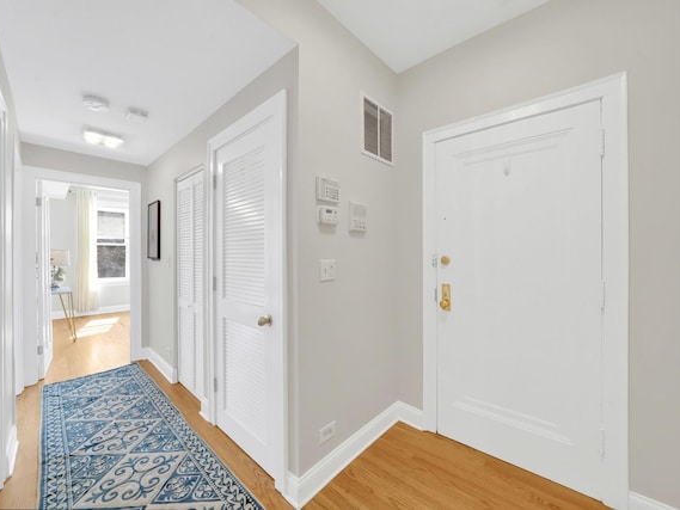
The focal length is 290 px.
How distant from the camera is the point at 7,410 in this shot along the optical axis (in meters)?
1.56

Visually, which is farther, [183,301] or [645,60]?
[183,301]

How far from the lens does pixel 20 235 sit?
2605 millimetres

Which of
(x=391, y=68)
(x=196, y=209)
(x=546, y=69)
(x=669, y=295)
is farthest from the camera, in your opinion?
(x=196, y=209)

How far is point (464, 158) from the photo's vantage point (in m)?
1.71

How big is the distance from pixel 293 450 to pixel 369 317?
0.82 m

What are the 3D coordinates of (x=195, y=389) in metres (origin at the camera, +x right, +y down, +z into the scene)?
(-1.22, 1.14, 2.48)

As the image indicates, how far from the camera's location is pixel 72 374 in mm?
2828

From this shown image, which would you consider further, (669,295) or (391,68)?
(391,68)

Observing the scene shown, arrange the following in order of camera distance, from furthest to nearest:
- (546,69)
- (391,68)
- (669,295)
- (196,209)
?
(196,209)
(391,68)
(546,69)
(669,295)

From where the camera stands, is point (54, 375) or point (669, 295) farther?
point (54, 375)

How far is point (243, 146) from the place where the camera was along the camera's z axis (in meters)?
1.80

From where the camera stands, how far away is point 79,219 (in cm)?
507

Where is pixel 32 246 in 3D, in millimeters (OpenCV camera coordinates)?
(-2807, -79, 2740)

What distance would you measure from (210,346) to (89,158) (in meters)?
2.44

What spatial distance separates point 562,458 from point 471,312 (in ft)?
2.67

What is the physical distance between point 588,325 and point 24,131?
4.18m

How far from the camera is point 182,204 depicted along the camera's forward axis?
2654 mm

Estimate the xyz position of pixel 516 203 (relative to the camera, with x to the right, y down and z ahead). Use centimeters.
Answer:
(98, -28, 154)

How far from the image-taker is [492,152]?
1602mm

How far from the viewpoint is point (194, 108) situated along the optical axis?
2.12m

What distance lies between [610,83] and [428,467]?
212cm

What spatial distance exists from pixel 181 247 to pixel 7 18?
1.67 m
